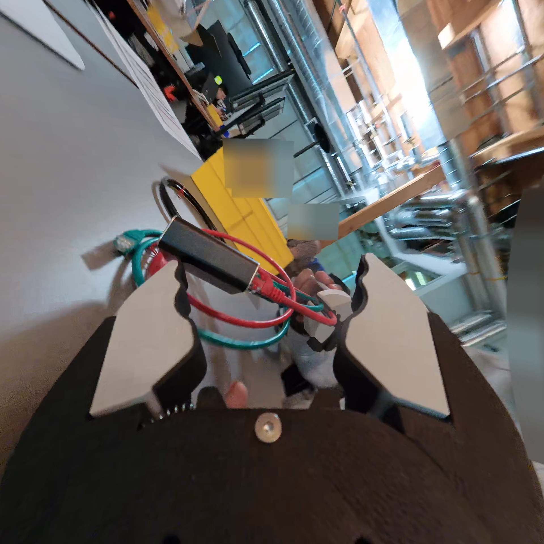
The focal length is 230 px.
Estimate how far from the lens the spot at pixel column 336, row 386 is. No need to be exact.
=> approximately 44 centimetres
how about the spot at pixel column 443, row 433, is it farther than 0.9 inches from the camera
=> yes
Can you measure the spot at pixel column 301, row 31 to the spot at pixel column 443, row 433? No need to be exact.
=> approximately 592 centimetres
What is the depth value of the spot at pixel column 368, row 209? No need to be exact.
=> approximately 292 centimetres
